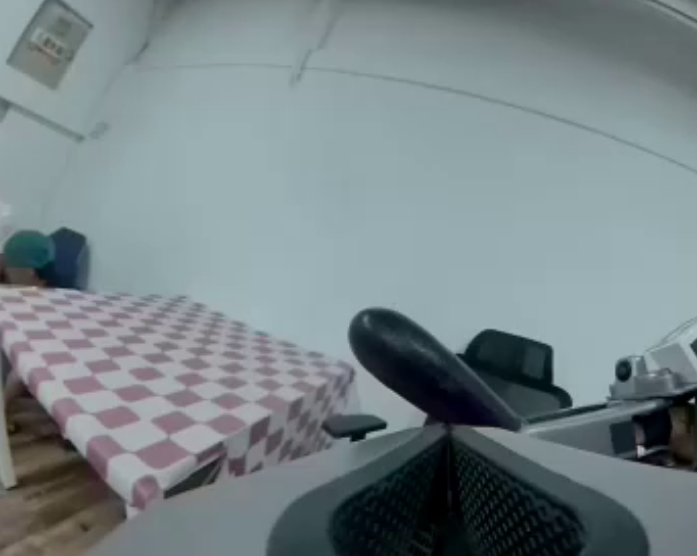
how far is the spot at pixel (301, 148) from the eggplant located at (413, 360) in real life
The spot at pixel (301, 148) lies at a distance from the eggplant located at (413, 360) of about 1.55 meters.
